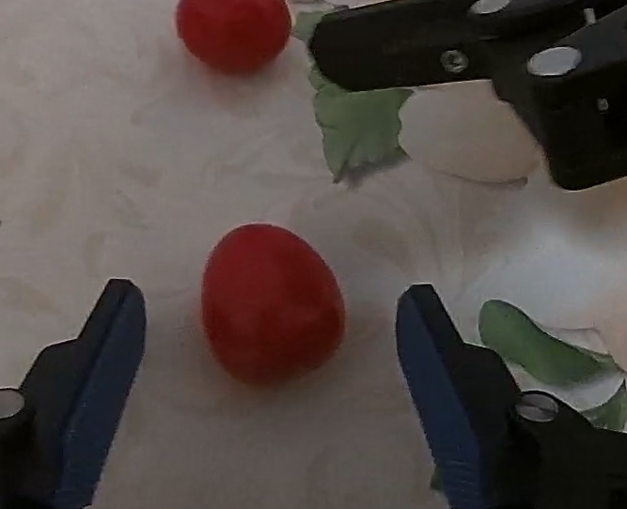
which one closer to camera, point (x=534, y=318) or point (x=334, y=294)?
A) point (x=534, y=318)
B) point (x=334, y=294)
B
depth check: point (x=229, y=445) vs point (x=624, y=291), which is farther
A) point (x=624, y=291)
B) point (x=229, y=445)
A
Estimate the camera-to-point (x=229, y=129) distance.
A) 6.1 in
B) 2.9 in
A
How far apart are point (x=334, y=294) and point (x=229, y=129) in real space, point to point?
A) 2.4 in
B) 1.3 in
A
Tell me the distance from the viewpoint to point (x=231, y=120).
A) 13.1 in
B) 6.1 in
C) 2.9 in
B
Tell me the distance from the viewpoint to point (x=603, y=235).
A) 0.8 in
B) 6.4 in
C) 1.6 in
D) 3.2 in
B
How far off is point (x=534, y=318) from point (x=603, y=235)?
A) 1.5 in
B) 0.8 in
A
